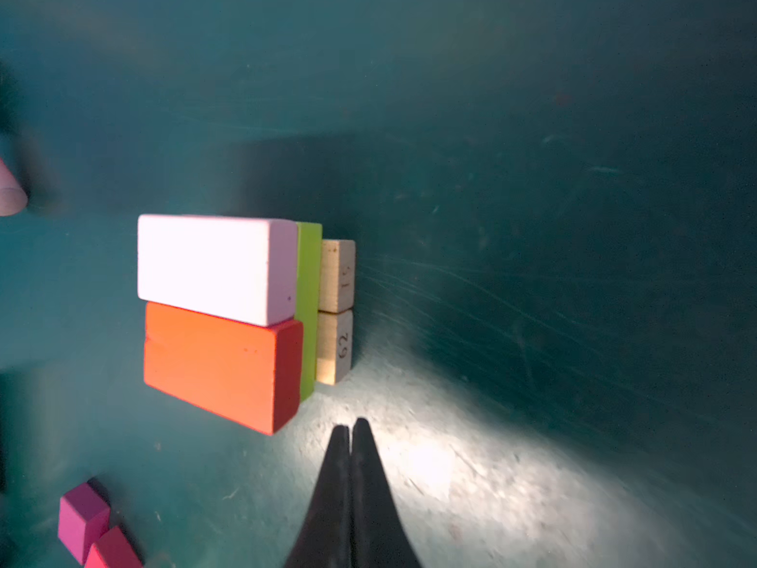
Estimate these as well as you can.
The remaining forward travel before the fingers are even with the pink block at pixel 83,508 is 6.0 centimeters.
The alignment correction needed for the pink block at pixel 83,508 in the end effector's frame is 16.6 centimeters to the left and 14.6 centimeters down.
